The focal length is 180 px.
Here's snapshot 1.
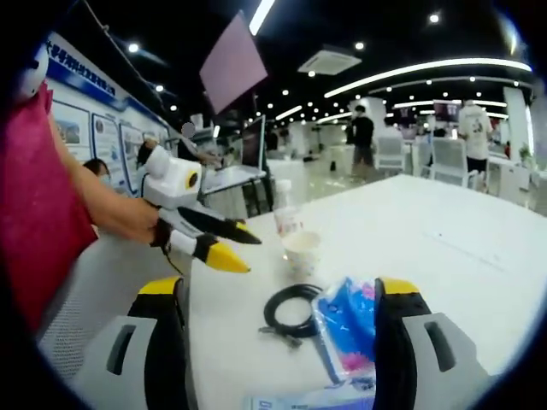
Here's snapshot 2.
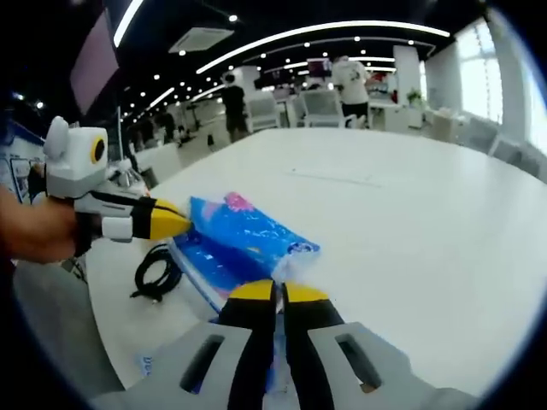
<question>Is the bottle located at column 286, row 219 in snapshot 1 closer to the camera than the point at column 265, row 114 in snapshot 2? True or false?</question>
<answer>true</answer>
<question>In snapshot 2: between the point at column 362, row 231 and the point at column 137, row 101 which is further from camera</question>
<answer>the point at column 137, row 101</answer>
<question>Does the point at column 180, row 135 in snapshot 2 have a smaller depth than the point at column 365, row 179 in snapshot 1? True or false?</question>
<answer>false</answer>
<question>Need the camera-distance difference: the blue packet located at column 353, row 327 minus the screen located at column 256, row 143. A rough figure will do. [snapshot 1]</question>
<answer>approximately -0.6 meters</answer>
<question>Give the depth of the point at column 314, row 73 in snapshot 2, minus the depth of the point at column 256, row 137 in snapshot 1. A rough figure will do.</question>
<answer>1.8 meters</answer>
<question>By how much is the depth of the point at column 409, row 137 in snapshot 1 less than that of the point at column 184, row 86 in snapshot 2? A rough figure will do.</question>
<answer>1.6 meters</answer>
